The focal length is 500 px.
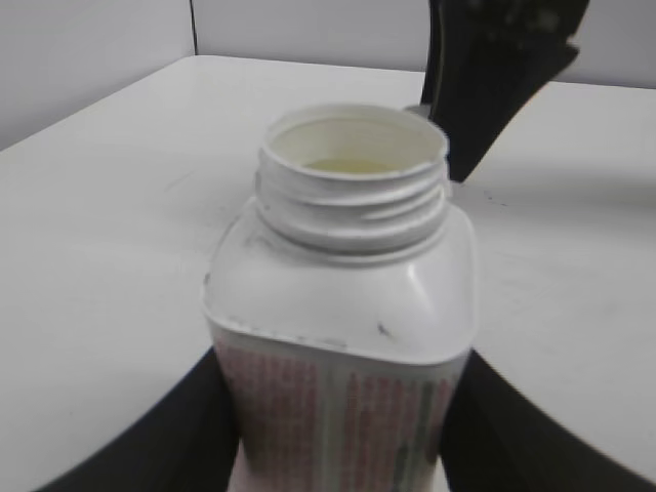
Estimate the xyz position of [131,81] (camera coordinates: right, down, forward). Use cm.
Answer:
(-21.3, -16.0, 55.1)

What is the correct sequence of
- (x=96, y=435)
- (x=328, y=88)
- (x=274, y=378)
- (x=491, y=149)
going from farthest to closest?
(x=328, y=88) → (x=491, y=149) → (x=96, y=435) → (x=274, y=378)

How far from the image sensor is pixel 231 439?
0.347ft

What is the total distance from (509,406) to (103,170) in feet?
1.13

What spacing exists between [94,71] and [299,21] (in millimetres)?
244

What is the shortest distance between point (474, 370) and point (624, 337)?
16.0 centimetres

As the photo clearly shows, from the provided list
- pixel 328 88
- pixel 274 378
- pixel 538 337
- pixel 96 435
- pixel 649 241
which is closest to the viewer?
pixel 274 378

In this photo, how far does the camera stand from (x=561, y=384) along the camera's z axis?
0.652 ft

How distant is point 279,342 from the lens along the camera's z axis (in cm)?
8.9

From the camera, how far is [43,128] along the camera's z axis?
449 millimetres

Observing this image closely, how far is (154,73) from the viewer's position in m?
0.58

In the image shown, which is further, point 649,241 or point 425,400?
point 649,241

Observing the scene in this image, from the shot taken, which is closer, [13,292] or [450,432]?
[450,432]

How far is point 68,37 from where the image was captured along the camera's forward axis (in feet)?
1.50

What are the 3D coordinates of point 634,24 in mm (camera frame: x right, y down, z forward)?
(322, -216, 533)

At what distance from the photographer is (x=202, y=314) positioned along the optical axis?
0.23m

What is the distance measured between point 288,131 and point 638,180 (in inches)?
13.61

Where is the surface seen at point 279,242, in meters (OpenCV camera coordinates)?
(-0.009, 0.002, 0.094)

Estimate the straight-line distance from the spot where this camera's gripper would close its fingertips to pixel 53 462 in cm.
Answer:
11.4

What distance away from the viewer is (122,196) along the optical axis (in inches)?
13.01

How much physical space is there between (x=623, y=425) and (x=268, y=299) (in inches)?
6.27

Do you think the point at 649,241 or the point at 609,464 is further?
the point at 649,241

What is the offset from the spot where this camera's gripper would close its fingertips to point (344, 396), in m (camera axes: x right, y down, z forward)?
(0.000, -0.005, -0.028)

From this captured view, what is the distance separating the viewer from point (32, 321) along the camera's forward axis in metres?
0.23

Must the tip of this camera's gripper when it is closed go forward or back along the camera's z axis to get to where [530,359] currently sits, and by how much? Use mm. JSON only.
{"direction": "forward", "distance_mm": 90}

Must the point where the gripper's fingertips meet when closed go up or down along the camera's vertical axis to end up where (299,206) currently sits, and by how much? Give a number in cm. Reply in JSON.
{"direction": "up", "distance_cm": 3.9}

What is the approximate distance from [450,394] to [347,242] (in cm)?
3.7
